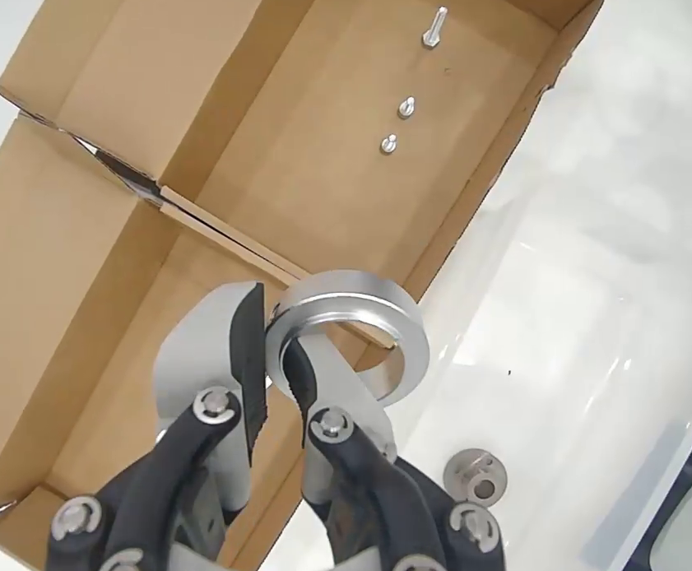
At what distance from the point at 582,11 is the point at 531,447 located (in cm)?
37.1

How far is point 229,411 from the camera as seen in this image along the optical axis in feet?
0.247

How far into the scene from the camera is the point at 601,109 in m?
0.400

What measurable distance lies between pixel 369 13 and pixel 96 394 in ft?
1.406

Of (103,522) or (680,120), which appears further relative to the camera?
(680,120)

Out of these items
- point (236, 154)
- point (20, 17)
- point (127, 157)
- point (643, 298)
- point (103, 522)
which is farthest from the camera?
point (20, 17)

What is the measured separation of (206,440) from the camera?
0.071 m

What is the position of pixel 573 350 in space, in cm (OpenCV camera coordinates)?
(20.7, 6.0, 39.0)

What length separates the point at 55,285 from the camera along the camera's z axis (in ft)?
0.951

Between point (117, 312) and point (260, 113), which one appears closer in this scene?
point (117, 312)

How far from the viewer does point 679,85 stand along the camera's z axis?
1.350ft

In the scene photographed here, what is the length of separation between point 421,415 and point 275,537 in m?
0.168

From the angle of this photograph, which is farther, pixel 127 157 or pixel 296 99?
pixel 296 99

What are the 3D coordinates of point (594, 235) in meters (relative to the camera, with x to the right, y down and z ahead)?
(0.222, -0.044, 0.395)

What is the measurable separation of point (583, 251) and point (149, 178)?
0.379 metres

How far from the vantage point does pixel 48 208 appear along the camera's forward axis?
332 mm

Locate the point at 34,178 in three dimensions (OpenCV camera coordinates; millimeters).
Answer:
(-331, -120, 375)

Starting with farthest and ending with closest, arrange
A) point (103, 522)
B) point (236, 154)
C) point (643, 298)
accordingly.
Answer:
point (643, 298) > point (236, 154) > point (103, 522)

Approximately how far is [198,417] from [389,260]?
305 mm

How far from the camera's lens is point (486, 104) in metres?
0.381

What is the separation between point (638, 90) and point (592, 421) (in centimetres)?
30.8

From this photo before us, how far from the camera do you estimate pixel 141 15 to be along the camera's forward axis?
360 millimetres

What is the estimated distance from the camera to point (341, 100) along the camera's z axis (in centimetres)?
36.6
